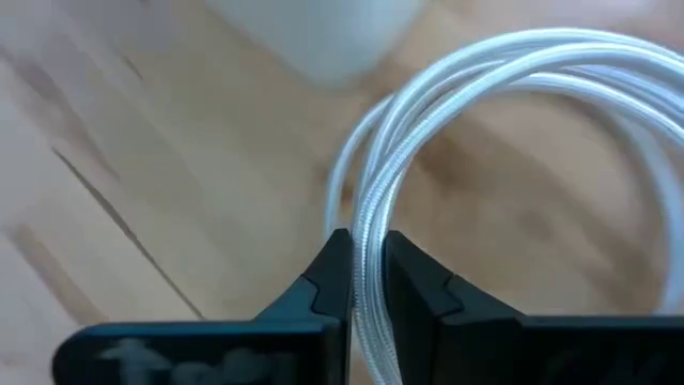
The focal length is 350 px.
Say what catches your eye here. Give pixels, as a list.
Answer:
- white HDMI cable coil (502, 128)

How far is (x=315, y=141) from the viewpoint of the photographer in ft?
0.509

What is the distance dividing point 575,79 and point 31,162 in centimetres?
23.9

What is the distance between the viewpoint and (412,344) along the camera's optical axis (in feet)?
0.254

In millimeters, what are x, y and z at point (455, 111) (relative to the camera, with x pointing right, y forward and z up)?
(36, 107, 24)

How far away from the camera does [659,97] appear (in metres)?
0.116

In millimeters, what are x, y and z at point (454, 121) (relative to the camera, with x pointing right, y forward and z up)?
(49, 148, 29)

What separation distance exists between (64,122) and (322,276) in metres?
0.170

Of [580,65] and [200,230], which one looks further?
[200,230]

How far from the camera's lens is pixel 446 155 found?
14.8 cm

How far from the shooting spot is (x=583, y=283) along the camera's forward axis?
0.136m

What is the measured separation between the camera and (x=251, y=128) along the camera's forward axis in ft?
0.522

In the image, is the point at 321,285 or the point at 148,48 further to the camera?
the point at 148,48

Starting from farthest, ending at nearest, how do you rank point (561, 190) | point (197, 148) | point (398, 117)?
point (197, 148) > point (561, 190) > point (398, 117)

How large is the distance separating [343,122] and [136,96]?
10.2 centimetres

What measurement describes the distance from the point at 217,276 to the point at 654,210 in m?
0.181

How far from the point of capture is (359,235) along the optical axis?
0.336 feet

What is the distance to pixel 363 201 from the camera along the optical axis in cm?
10.5
